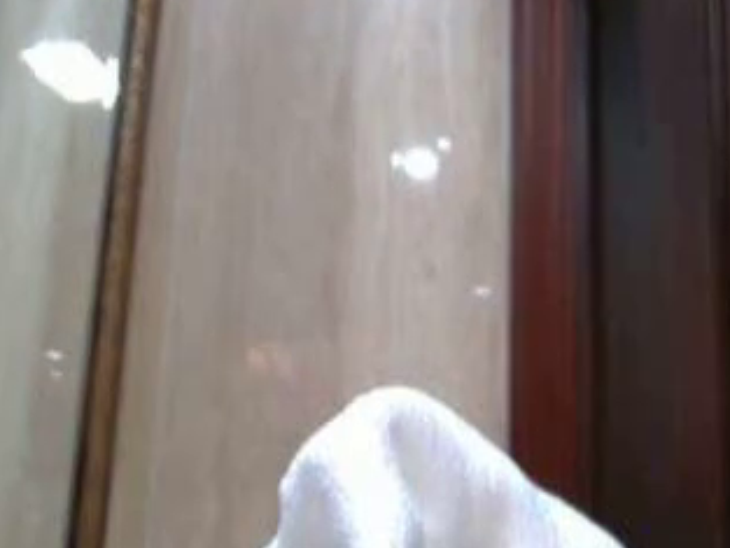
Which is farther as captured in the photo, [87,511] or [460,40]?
[460,40]

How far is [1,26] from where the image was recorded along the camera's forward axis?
3.553 ft

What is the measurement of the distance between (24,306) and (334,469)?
0.837m

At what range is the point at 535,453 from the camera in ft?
2.165

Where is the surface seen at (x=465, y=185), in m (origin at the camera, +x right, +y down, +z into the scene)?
(0.103, -0.067, 0.799)

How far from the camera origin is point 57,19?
1059mm

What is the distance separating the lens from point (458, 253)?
779mm

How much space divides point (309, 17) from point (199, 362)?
330mm

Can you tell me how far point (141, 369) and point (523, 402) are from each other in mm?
414

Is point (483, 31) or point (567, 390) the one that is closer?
point (567, 390)

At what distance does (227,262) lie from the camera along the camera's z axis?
0.870 metres

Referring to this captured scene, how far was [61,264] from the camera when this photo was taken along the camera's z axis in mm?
938

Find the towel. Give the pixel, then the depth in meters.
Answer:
(448, 537), 0.224 meters

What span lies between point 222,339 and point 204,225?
4.48 inches

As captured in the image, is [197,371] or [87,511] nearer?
[87,511]

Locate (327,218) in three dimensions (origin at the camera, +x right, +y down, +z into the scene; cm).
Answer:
(-4.1, -4.4, 84.3)

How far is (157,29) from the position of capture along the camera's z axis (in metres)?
0.848

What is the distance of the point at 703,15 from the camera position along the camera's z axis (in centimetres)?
84.9
